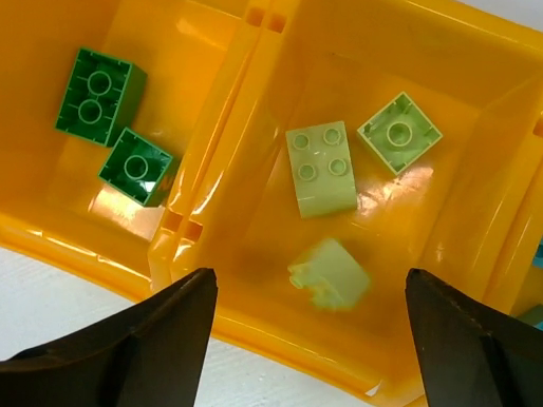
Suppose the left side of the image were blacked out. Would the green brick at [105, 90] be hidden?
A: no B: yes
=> B
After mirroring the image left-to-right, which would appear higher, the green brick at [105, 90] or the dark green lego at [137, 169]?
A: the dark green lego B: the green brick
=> B
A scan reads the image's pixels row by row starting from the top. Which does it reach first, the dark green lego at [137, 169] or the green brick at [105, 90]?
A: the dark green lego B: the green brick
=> B
